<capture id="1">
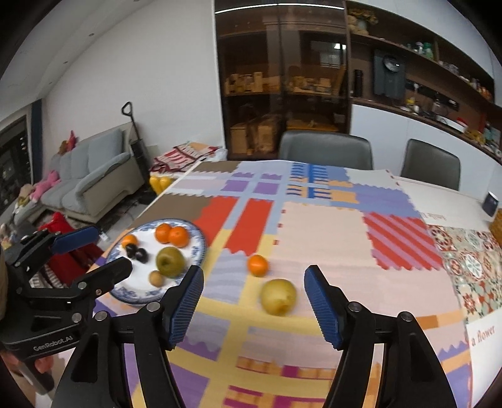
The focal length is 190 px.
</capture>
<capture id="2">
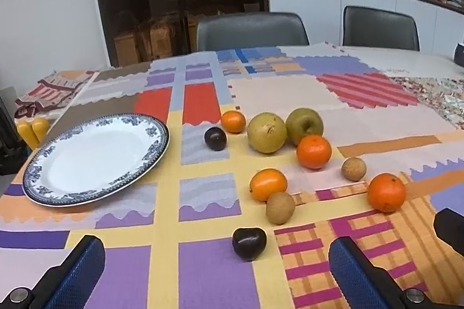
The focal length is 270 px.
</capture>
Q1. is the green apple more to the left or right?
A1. Right

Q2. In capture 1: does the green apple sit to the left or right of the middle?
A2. Left

